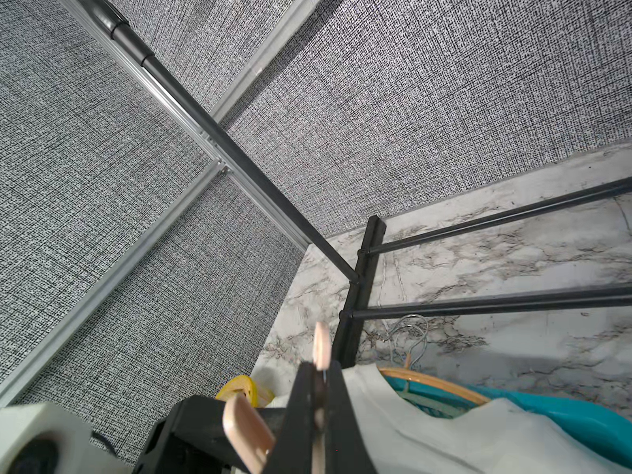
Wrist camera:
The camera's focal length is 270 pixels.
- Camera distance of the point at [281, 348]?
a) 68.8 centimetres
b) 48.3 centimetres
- a
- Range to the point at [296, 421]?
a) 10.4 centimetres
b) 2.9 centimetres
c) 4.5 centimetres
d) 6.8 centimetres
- d
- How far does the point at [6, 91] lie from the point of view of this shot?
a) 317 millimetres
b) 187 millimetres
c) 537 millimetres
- c
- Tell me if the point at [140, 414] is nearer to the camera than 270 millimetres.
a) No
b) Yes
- a
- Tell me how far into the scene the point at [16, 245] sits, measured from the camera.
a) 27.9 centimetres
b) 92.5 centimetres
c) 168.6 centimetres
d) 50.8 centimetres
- d
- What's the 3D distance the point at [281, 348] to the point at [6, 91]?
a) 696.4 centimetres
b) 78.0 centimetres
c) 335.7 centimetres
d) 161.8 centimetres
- b
